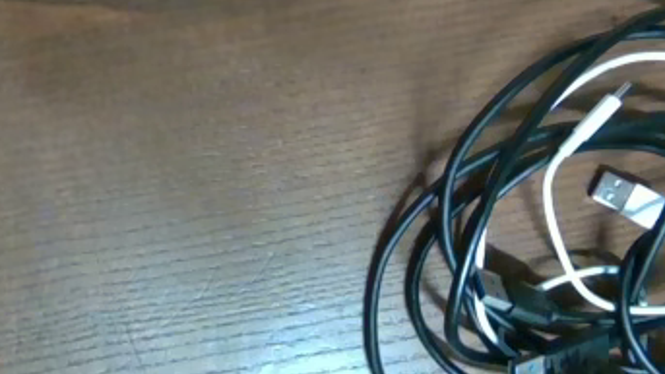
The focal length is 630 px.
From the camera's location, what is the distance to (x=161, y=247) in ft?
0.750

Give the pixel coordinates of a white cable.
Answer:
[598,119]

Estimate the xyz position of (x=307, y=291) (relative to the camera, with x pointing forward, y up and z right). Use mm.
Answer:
(243, -40, -10)

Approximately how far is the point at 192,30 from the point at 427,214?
0.112 m

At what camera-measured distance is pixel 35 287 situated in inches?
8.68

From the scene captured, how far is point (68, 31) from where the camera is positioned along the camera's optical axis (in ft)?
0.695

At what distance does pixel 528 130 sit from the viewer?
0.668ft

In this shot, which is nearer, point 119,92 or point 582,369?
point 582,369

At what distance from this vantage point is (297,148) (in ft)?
0.771

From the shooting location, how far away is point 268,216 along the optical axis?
0.236 metres

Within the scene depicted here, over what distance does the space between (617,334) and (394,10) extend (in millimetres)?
148

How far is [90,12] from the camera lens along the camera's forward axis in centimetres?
21.3

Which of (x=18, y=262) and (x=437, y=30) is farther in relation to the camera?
(x=437, y=30)

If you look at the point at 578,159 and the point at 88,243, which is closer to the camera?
the point at 88,243

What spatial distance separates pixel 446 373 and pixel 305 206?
0.292 feet

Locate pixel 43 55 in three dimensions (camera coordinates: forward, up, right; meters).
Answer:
(0.211, 0.047, -0.102)

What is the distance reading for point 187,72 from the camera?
22.3cm

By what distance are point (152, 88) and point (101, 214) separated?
0.050 metres
